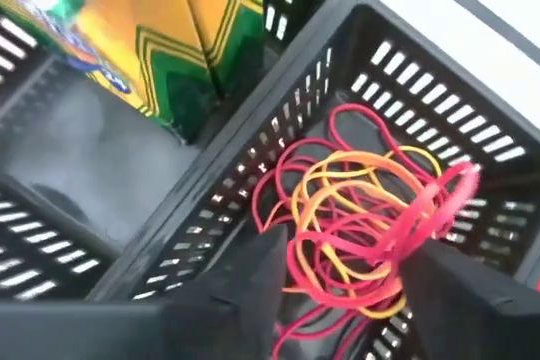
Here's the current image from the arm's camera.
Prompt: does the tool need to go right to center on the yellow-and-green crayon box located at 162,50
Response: No.

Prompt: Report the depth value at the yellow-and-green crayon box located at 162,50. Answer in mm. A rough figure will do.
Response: 92

